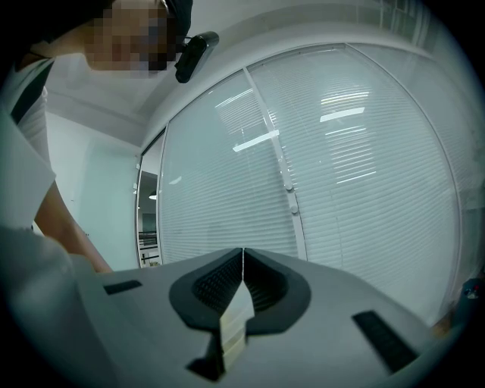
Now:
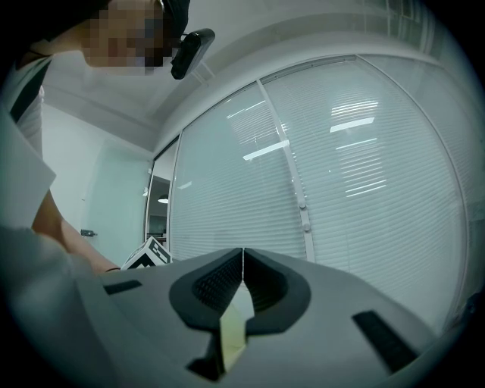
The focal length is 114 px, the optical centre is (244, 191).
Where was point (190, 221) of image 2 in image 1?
[180, 216]
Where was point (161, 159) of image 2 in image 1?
[148, 153]
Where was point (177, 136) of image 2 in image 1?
[164, 128]
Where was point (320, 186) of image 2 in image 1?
[309, 174]
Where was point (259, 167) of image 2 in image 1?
[247, 157]
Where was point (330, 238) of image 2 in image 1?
[321, 226]
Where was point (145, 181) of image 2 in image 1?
[133, 177]
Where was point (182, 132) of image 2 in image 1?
[168, 124]
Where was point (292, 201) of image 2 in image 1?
[281, 190]
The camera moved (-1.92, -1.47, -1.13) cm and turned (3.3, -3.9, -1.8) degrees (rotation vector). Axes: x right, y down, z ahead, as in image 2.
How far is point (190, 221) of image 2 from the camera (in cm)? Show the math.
Same point in image 1: (180, 216)
Lens distortion: too large to triangulate
Depth ~ 76.2 cm
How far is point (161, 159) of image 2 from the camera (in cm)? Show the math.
Same point in image 1: (148, 153)
Lens distortion: too large to triangulate
Depth ~ 139.0 cm
